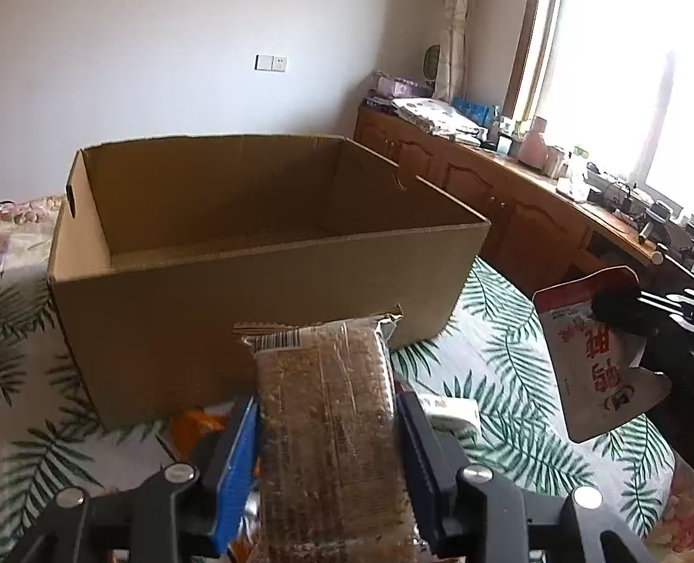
The camera depth at pixel (439, 365) is 32.4 cm.
The actual distance between pixel (439, 365) and pixel (542, 174) is close to 150.9 cm.
Judging by eye, pixel (69, 306) is 14.0 cm from the camera.
The image puts pixel (309, 156) at a depth of 43.2 cm.
Comparing how far pixel (147, 517) and pixel (460, 124) are from the camera, the nearer is pixel (147, 517).
The distance from the camera to pixel (542, 174) is 148.4 cm.
Pixel (503, 385) is at a depth of 31.8 cm.
The direct distance between pixel (69, 306) and pixel (147, 517) works out to 12.6 cm.
